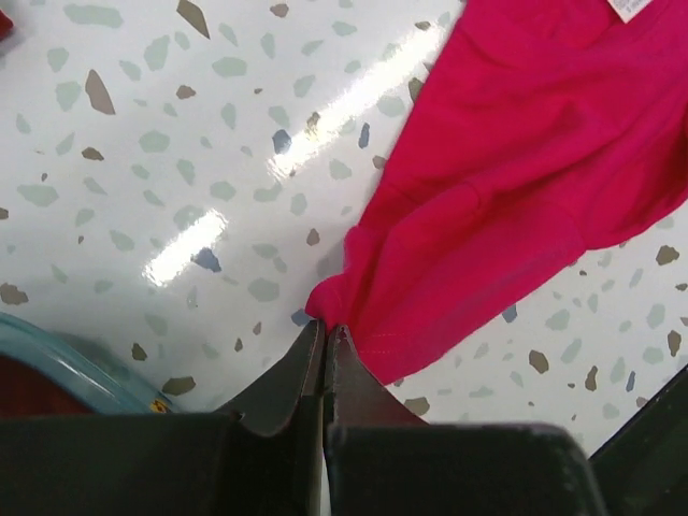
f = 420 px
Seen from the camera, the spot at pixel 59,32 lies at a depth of 24 centimeters.
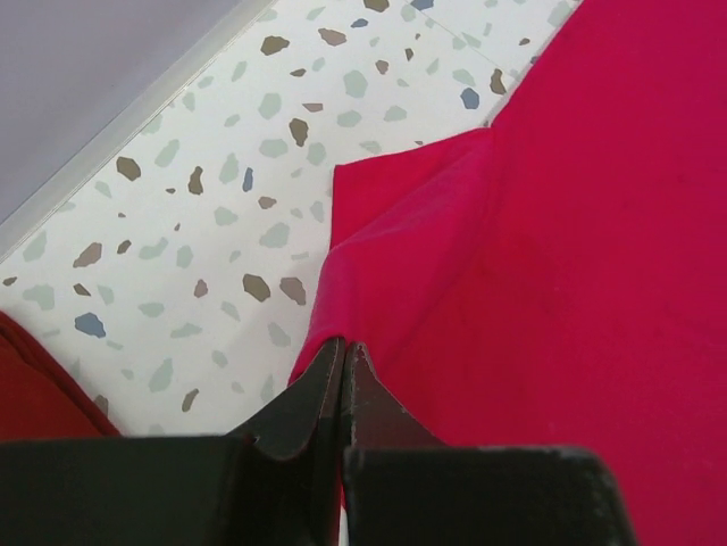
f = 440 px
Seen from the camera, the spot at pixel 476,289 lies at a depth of 26 centimeters.
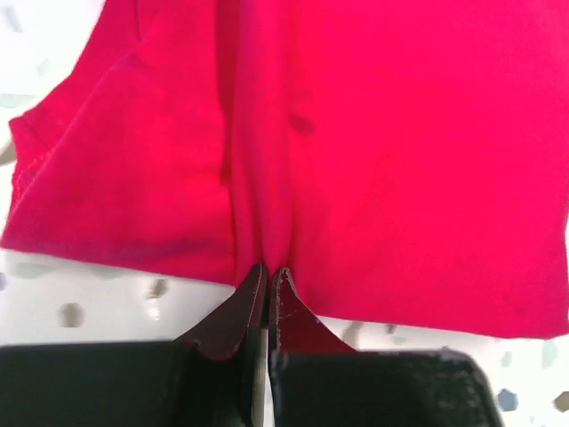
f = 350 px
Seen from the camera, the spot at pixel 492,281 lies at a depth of 17 centimeters.
